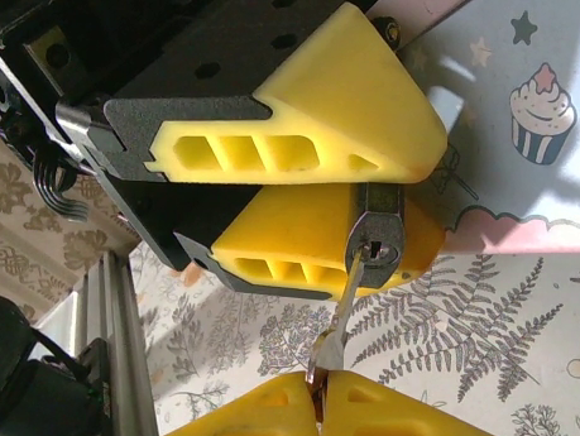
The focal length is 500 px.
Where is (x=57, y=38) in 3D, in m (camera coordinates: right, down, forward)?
(-0.056, -0.043, 0.120)

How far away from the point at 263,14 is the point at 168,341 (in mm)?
356

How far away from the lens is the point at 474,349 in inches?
8.82

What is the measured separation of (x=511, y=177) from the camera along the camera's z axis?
96 millimetres

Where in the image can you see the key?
(339, 311)

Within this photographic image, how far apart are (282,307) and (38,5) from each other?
260 millimetres

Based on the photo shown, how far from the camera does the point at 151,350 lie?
1.411ft

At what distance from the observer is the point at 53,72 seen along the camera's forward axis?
0.122m

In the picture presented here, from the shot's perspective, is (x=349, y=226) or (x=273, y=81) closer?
(x=273, y=81)

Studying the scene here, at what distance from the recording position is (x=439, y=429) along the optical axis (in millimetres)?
69

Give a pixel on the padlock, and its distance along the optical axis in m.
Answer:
[378,240], 0.110 m

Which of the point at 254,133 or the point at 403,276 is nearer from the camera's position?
the point at 254,133

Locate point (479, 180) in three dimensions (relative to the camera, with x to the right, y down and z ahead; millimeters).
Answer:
(41, -8, 105)

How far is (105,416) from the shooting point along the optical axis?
0.399m

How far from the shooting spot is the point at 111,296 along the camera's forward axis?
58.2cm

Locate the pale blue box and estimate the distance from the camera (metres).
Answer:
(562, 99), 0.079 metres

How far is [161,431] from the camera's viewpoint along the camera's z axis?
346mm

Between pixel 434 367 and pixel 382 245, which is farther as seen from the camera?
pixel 434 367

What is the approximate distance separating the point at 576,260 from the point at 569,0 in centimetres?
17.7

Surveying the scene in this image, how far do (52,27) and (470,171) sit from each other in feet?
0.341
